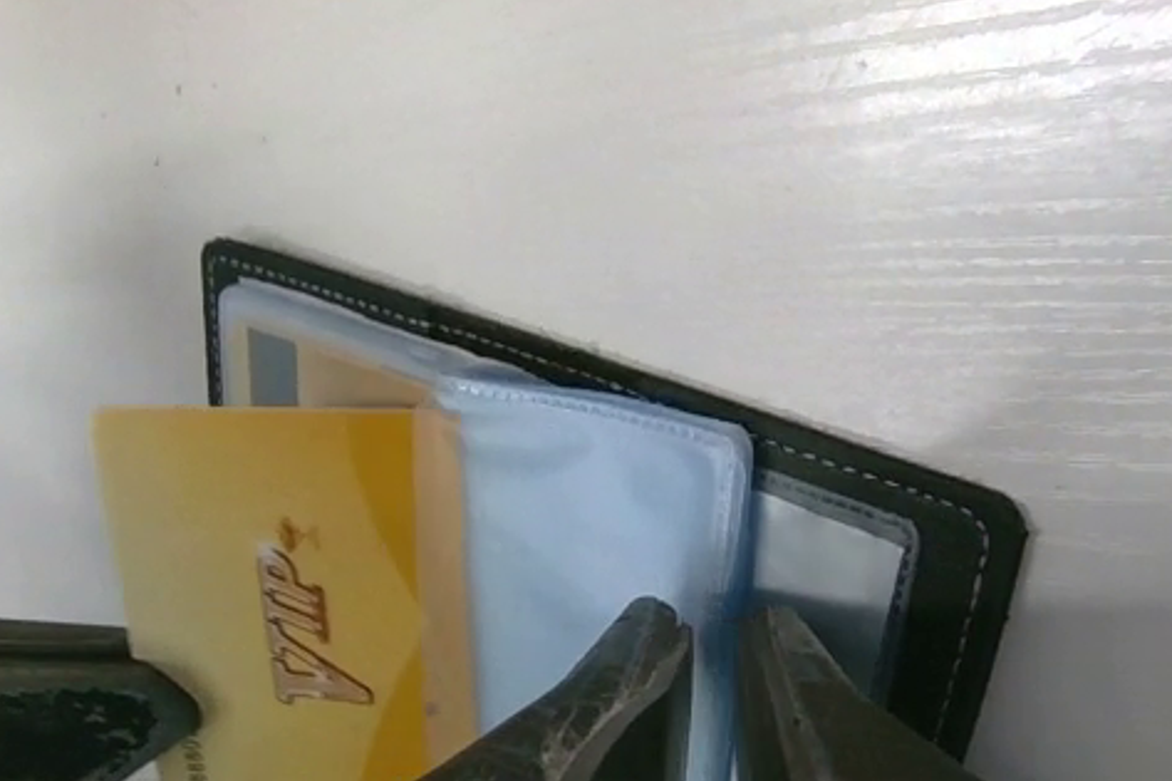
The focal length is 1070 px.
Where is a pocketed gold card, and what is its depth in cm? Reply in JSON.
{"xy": [296, 608], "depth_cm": 17.1}
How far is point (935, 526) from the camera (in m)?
0.13
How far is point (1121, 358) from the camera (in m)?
0.12
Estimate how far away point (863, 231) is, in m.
0.13
